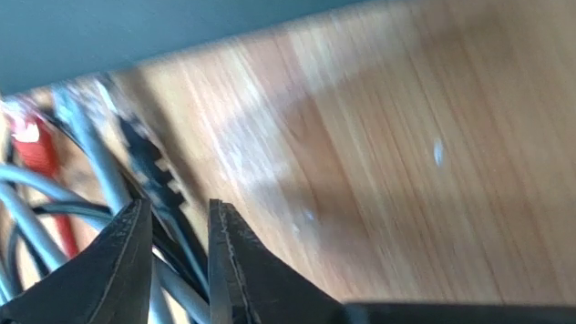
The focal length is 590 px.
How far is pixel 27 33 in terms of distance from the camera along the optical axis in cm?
15.3

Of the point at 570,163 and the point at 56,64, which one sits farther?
the point at 56,64

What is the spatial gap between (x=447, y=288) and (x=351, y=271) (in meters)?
0.02

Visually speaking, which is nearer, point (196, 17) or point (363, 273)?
point (196, 17)

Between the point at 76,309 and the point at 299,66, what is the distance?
0.08m

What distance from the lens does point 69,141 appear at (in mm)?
211

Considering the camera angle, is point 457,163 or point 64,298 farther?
point 457,163

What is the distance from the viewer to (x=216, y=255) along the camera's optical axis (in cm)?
11.1

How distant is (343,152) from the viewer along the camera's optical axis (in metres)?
0.14

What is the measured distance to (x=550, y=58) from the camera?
0.331 feet

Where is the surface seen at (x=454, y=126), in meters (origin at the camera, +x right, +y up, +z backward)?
(0.030, 0.007, -0.116)

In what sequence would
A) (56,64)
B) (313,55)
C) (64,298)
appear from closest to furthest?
1. (64,298)
2. (313,55)
3. (56,64)

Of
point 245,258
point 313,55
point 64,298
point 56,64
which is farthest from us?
point 56,64

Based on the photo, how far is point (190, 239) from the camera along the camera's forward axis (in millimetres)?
179

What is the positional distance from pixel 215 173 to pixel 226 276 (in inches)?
2.92

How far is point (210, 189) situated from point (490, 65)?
0.09 meters

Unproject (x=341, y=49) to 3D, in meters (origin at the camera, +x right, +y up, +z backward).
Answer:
(0.010, 0.023, -0.124)

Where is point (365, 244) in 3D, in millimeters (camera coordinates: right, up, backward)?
(17, -19, -141)

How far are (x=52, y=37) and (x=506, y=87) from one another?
0.11 m

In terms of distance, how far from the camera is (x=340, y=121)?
13.2 cm

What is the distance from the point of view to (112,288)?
0.09 metres

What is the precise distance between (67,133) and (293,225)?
9.8 centimetres

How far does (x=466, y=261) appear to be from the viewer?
12.6cm
